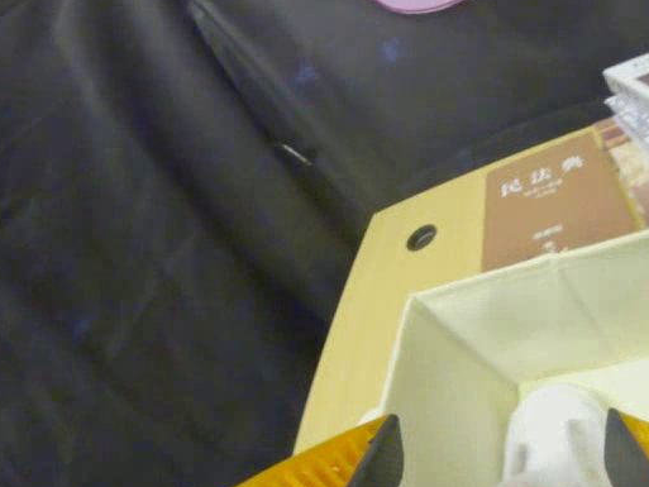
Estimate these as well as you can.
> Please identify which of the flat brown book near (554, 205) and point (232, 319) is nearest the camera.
the flat brown book near (554, 205)
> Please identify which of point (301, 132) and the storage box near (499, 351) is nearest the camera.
the storage box near (499, 351)
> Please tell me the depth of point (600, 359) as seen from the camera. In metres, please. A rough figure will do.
0.26 m
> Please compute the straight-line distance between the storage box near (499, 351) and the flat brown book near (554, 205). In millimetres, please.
285 mm
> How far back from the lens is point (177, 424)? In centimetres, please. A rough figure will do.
68 cm
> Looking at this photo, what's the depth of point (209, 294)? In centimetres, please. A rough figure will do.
79 cm
